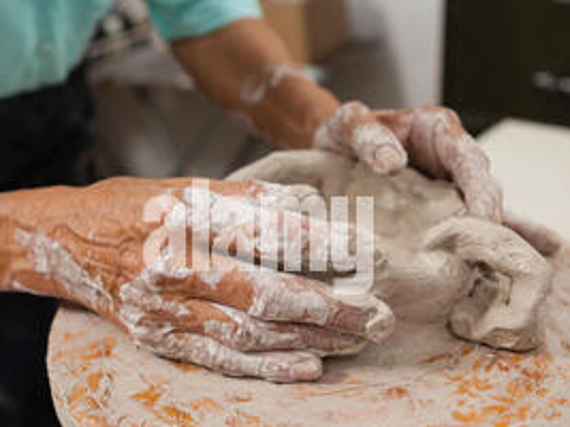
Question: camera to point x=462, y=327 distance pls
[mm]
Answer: approx. 608 mm

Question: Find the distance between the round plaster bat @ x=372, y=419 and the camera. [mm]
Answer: approx. 553 mm

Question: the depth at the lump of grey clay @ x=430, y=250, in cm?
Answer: approx. 61.5 cm

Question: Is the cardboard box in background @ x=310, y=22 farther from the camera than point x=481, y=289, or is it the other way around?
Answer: the cardboard box in background @ x=310, y=22

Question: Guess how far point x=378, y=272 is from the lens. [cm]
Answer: approx. 58.8 cm

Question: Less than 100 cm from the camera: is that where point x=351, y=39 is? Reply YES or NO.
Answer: NO

